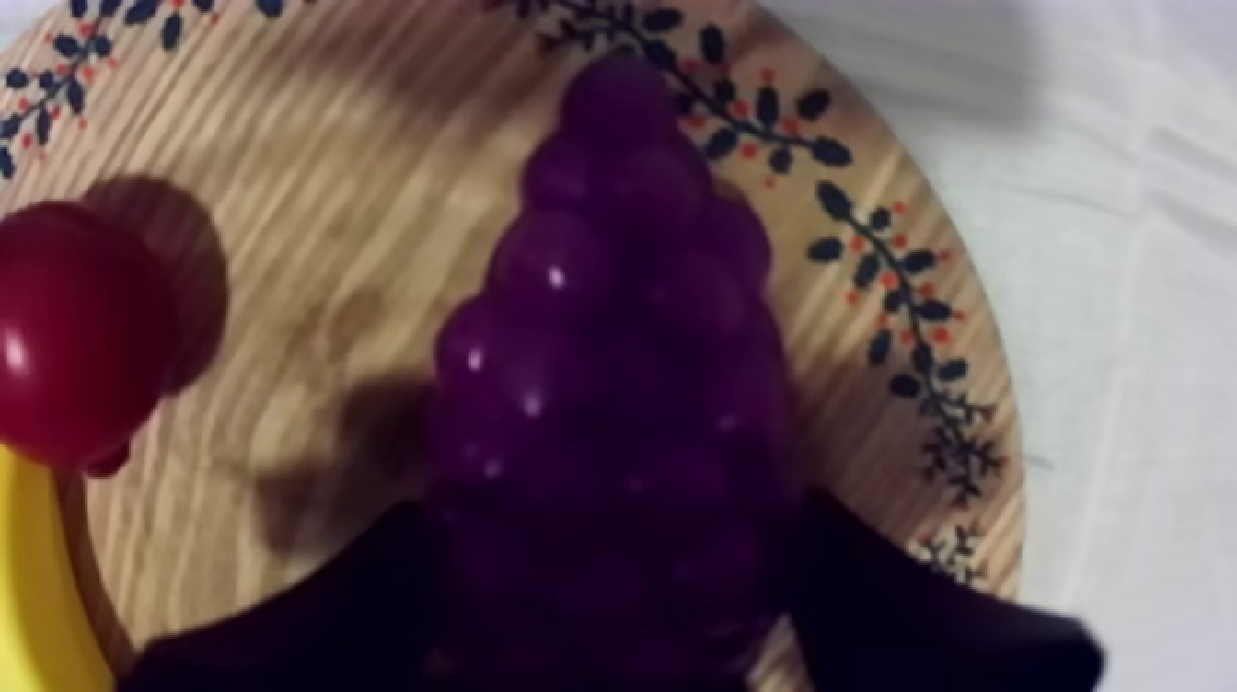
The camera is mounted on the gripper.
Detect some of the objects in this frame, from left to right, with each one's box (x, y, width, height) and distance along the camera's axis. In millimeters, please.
round wooden plate: [0, 0, 1023, 668]; 124 mm
red plastic fruit: [0, 202, 180, 269]; 90 mm

